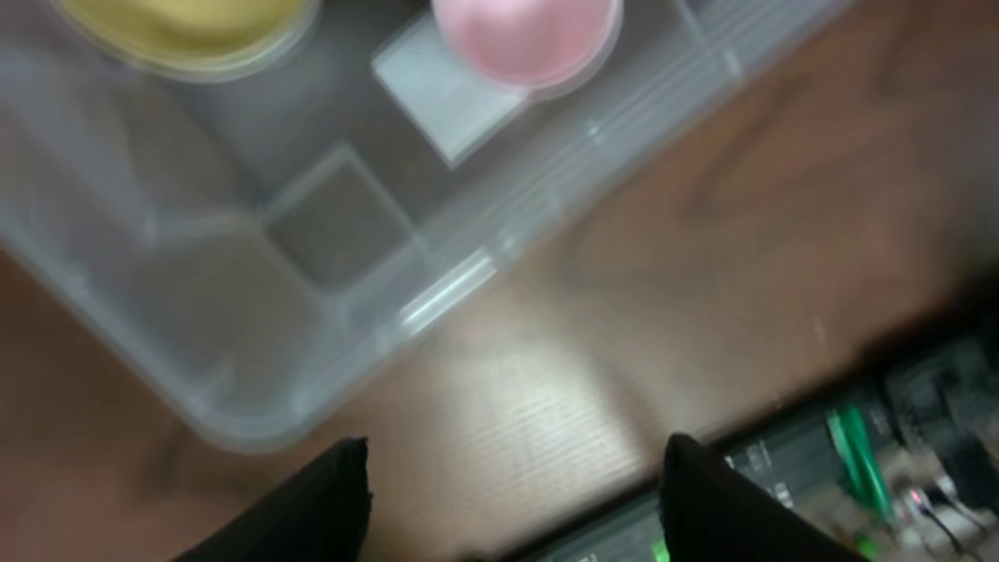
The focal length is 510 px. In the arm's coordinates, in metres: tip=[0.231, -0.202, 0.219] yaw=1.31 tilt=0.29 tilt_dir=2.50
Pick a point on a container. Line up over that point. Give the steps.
Container: at (261, 217)
Where the gripper would land: (462, 268)
Offset right in the picture: about -0.120 m
Offset up in the picture: about 0.031 m
Picture right, in the arm's axes = (cos(yaw), sin(yaw)) = (cos(1.31), sin(1.31)) = (0.258, 0.966)
Picture up, in the arm's axes = (-sin(yaw), cos(yaw)) = (-0.966, 0.258)
Move = offset right * picture right + offset up * picture up = -0.120 * (0.258, 0.966) + 0.031 * (-0.966, 0.258) = (-0.061, -0.108) m
Goal = tip + move = (0.231, -0.202) + (-0.061, -0.108) = (0.170, -0.310) m
Distance to move = sqrt((-0.061)^2 + (-0.108)^2) = 0.124 m
Lined up to begin with (within 0.02 m)? 0.124 >= 0.02, so no
